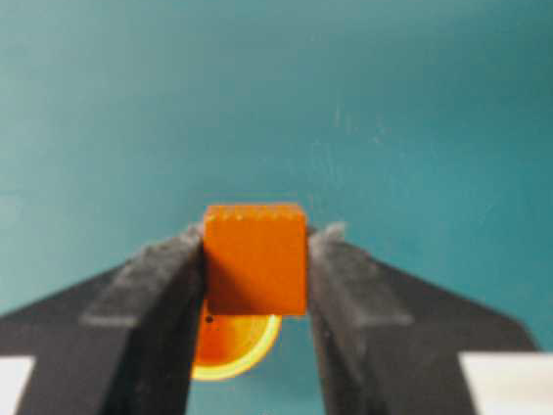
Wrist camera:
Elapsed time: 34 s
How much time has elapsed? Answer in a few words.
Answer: 34 seconds
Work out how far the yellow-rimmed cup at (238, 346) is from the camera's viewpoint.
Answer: The camera is 27.7 cm from the yellow-rimmed cup at (238, 346).
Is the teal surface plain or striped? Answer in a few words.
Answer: Mostly plain
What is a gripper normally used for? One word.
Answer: Grasping
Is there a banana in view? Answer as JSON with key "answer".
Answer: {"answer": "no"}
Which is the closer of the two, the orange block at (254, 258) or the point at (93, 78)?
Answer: The orange block at (254, 258) is in front.
